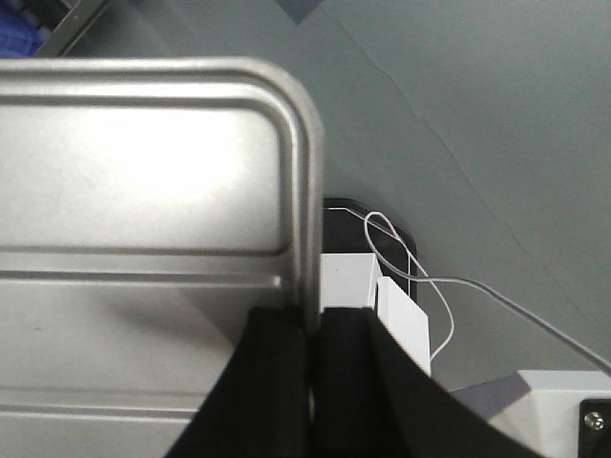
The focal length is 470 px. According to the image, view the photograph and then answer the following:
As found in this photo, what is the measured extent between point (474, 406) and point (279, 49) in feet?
2.876

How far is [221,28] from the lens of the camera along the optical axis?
1.038 m

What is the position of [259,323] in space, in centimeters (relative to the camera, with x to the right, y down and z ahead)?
(-1.0, 2.3, 10.0)

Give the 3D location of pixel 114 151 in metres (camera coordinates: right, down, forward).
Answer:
(-0.045, -0.015, 0.111)

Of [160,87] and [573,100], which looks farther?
[573,100]

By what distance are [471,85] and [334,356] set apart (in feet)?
2.974

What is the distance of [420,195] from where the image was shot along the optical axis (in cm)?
103.4

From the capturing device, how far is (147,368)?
0.123m

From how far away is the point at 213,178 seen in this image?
0.113m

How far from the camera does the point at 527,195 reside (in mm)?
988

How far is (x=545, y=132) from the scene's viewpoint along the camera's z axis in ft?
3.107

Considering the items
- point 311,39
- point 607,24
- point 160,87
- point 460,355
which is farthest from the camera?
point 460,355

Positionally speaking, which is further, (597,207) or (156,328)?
(597,207)

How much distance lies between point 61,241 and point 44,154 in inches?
0.82

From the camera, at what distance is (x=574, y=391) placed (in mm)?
303

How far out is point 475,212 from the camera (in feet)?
3.300

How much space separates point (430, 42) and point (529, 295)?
61.7cm
